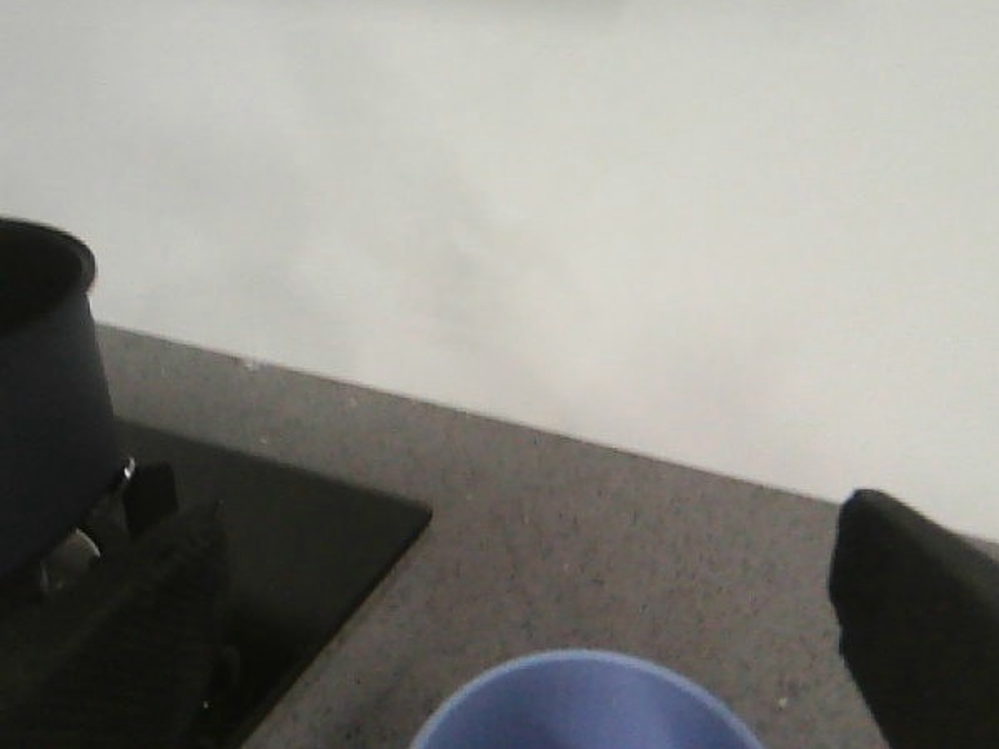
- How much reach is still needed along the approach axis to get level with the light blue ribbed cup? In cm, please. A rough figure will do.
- Approx. 7 cm.
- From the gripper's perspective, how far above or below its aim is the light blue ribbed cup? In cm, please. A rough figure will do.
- 10 cm down.
